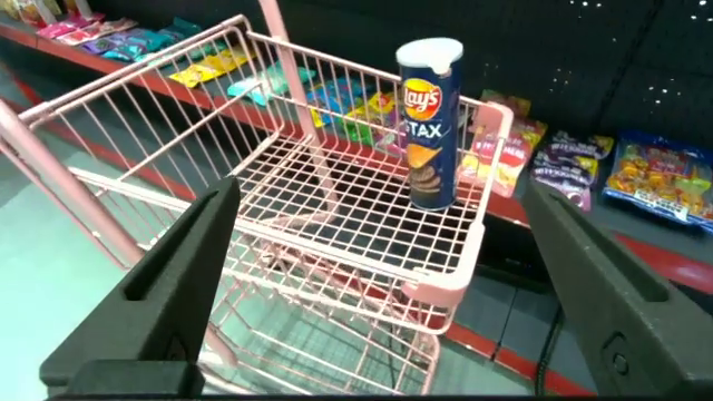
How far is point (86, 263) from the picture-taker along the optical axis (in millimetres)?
1240

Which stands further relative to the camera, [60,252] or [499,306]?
[60,252]

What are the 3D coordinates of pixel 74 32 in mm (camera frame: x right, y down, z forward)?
(-1006, -630, 1254)

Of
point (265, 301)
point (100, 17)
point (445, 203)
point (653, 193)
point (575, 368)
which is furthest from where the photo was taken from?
point (100, 17)

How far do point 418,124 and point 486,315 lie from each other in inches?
27.26

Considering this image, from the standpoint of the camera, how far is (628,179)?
0.641 metres

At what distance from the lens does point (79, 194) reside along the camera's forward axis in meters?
0.362

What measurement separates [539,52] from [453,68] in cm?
50.0

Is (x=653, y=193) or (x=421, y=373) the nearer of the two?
(x=653, y=193)

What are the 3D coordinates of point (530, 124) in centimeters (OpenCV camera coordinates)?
(38.3, -19.2, 80.0)

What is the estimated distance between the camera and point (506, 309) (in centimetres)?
94.4

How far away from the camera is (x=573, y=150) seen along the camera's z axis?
731 millimetres

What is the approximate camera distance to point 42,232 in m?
1.328

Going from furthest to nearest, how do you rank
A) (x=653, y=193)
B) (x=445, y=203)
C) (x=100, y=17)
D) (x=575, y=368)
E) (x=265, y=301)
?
(x=100, y=17), (x=265, y=301), (x=575, y=368), (x=653, y=193), (x=445, y=203)

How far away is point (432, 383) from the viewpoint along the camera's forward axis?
0.914 metres

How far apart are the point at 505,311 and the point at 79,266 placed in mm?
1376

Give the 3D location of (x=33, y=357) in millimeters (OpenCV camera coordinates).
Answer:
(-937, 420, 1033)

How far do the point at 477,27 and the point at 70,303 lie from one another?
1.416 metres

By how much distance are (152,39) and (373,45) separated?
2.478 ft

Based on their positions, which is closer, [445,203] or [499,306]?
[445,203]

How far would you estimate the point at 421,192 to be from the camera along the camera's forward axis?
478mm

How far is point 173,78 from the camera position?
98.1cm

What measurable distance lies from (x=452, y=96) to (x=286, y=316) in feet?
2.740
